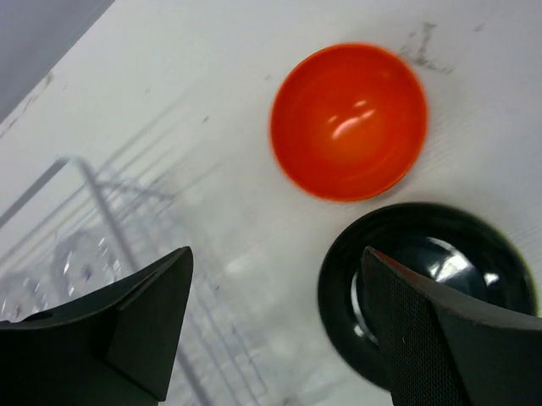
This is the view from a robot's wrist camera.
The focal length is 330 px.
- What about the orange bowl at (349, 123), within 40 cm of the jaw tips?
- Yes.
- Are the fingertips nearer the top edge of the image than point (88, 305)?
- Yes.
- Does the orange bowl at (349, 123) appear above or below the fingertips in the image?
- The orange bowl at (349, 123) appears above the fingertips in the image.
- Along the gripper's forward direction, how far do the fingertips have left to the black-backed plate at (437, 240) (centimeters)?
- 5.5 cm along the approach axis.
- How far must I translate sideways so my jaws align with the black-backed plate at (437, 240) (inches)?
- Roughly 4.6 in to the right for the black-backed plate at (437, 240).
